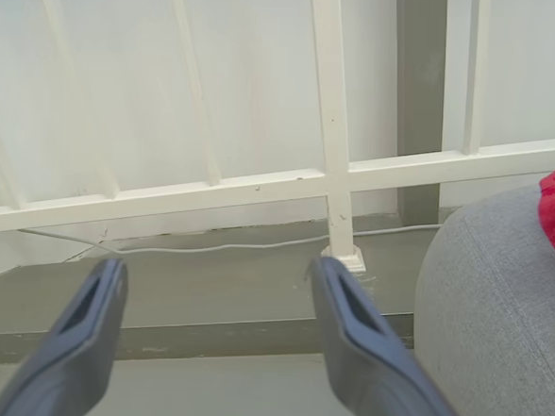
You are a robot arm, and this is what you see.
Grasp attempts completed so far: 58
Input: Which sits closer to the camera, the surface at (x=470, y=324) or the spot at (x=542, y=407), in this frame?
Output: the spot at (x=542, y=407)
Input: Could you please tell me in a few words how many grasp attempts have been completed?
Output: 58 grasp attempts
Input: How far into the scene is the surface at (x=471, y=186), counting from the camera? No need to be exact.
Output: 40 inches
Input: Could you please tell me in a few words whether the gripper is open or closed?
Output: The gripper is open.
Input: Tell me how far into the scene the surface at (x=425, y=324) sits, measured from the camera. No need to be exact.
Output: 21 inches
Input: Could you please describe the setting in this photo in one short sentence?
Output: A pale metal railing stands on a grey ledge in front of a whitish wall.
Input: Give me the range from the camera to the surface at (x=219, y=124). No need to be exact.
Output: 40 inches
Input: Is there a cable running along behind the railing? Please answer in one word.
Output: Yes
